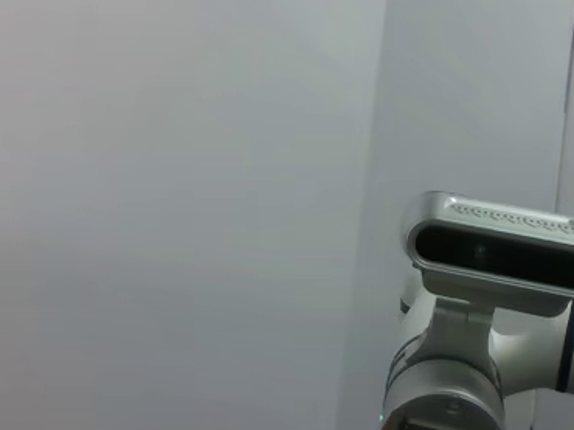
Report the depth value at the spot at [193, 227]. Give it in centimetres.
83.3
What's the camera depth reading for the spot at [62, 371]? Give it in centimetres.
81.3
Does the gap between the lens and the spot at [79, 169] exceed 160 cm? Return a boolean.
False
What distance separates the spot at [481, 114] from the camera? Give it in centimetres.
129.7
Which is farther out, the spot at [51, 145] or the spot at [357, 407]?
spot at [357, 407]
Compute the depth of the spot at [301, 109] in camera coordinates. Give it in centimetres.
84.9
How much is the distance from the spot at [481, 114] to the spot at [193, 227]? Give it in centimetres.
59.9
